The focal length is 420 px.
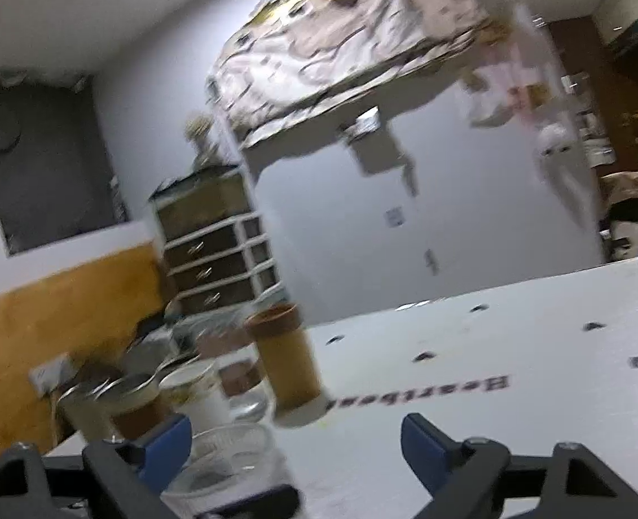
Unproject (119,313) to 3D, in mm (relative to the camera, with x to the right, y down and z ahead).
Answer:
(-784, 197, 1511)

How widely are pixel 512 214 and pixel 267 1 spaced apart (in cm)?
113.8

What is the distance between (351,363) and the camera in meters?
0.61

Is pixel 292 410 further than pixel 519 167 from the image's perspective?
No

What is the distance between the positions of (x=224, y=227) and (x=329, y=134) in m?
0.47

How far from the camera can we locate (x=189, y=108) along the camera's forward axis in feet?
5.13

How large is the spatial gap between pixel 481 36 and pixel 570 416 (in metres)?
1.19

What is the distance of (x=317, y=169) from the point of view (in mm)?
1445

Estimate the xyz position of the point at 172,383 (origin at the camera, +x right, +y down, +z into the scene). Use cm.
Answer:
(-16.0, 13.3, 42.6)

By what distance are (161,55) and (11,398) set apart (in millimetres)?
1449

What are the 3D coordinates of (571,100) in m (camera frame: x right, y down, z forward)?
(0.811, -0.540, 1.112)

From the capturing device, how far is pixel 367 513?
281 mm

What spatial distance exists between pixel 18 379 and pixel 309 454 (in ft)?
3.79

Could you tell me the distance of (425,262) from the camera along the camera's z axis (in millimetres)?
1382

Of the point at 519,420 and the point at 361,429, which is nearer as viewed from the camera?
the point at 519,420

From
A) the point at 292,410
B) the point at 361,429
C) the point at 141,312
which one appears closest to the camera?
the point at 361,429

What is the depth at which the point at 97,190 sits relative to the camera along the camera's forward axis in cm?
166.4

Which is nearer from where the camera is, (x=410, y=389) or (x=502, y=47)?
(x=410, y=389)

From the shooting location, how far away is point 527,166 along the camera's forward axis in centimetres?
118.6

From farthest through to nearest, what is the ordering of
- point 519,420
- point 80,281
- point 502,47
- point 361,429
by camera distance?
point 80,281, point 502,47, point 361,429, point 519,420

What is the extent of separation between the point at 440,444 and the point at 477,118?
1.30 meters

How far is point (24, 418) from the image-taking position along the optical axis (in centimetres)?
101.1

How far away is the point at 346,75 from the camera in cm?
129.0
